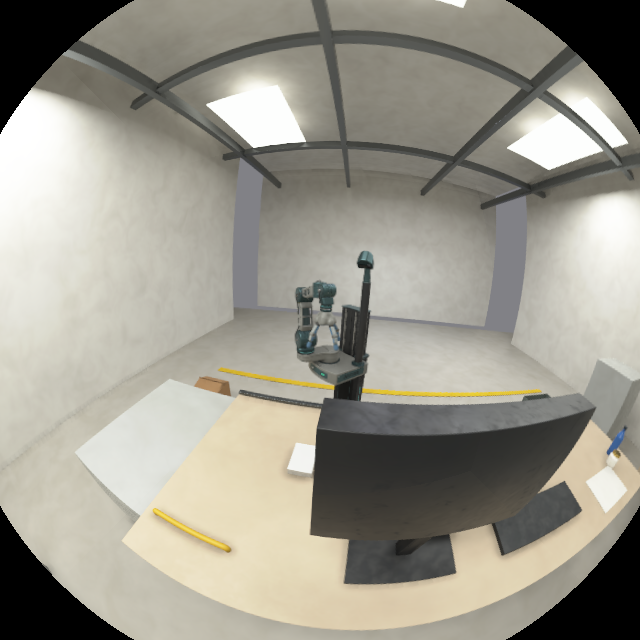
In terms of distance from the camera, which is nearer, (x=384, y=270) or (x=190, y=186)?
(x=190, y=186)

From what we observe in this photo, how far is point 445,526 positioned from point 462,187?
7.759 m

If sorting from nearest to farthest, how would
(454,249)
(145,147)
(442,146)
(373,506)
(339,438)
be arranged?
(339,438), (373,506), (145,147), (442,146), (454,249)

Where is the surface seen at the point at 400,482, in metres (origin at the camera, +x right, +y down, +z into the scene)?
(0.122, 0.247, 0.261)

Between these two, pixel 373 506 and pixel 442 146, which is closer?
pixel 373 506

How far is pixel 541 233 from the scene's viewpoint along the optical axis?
310.9 cm

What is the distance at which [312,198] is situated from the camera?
232.87 inches

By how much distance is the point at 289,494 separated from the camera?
0.655 meters

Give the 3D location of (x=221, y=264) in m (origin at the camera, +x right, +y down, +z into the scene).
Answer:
(-2.229, -1.256, 4.610)

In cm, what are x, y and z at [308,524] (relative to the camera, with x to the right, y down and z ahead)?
(-3.9, 69.5, 53.2)

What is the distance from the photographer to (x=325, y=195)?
19.152 ft

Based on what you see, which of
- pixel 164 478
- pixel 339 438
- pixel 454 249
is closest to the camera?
pixel 339 438

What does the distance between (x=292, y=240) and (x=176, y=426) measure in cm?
614.4

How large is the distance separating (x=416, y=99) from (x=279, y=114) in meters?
2.175

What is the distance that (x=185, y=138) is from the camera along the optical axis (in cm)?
246.1

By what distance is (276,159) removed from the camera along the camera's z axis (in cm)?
493.8

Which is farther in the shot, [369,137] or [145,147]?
[369,137]

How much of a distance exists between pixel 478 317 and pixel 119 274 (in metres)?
8.766

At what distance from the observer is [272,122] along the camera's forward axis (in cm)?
259.8

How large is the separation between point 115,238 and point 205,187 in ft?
7.447

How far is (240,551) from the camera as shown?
1.287 ft

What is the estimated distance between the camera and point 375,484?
268 millimetres

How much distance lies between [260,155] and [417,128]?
3912mm
